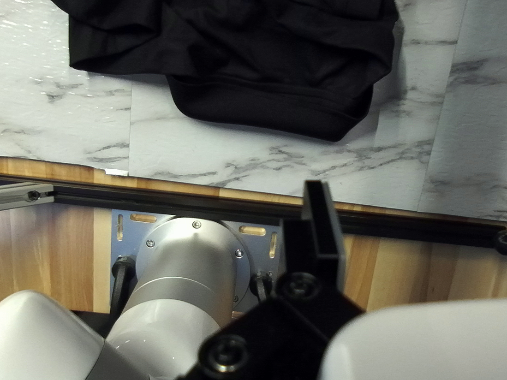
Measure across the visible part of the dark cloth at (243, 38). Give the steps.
Real size: about 29.5 cm
Edges: (69, 38), (393, 38)
Size in pixels = 393 - 69 = 324 px
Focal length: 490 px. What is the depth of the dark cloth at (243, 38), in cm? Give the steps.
Depth = focal length * real size / size in pixels = 490 * 29.5 / 324 = 44.6 cm
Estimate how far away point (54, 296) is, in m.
0.564
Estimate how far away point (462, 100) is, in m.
0.481
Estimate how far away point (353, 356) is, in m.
0.073
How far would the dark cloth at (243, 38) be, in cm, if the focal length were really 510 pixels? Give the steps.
Depth = focal length * real size / size in pixels = 510 * 29.5 / 324 = 46.4 cm
